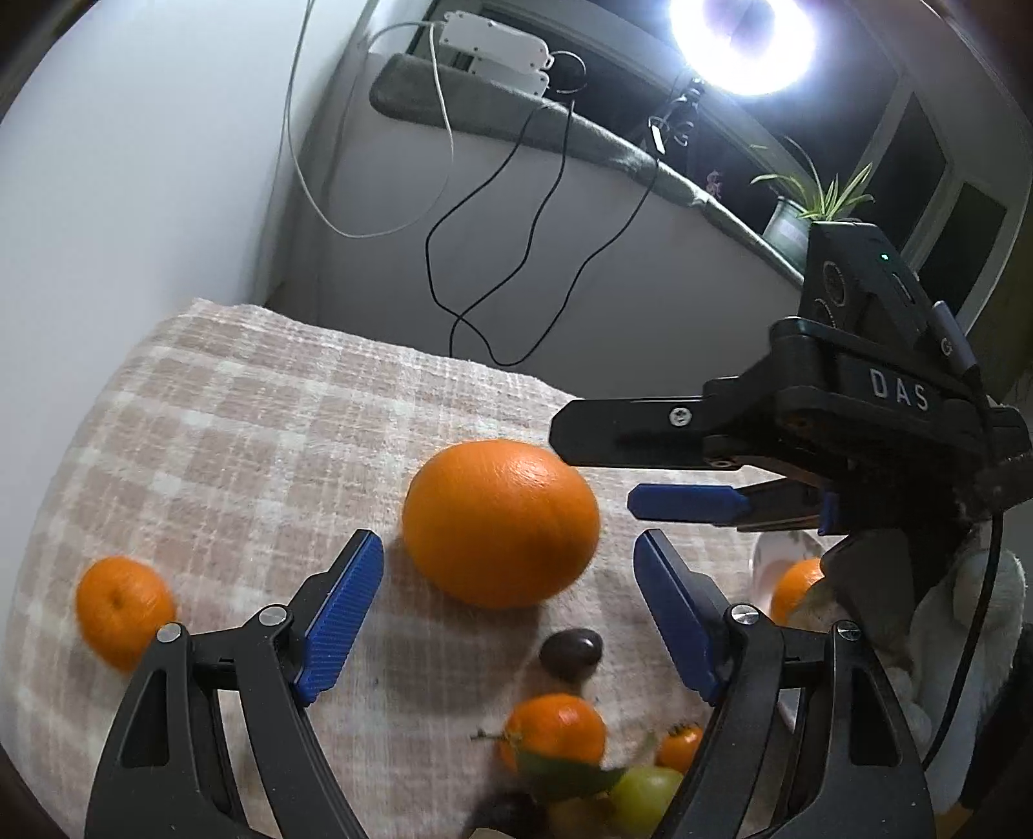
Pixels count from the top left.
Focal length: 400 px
(1) Is the large orange located at 500,521 too wide to fit in the gripper, which opens to 3cm? True or false?
Solution: true
(2) Getting the potted plant to the dark plum means moving it which way on screen, right or left?
Solution: left
(3) left or right: which way does the potted plant go to reach the large orange located at 500,521?
Solution: left
(4) vertically in the picture, does the dark plum go down or up to reach the potted plant?
Solution: up
(5) would the potted plant travel farther from the camera or closer to it on its way to the dark plum?
Solution: closer
(6) Toward the large orange located at 500,521: does the potted plant go closer to the camera or farther from the camera?
Solution: closer
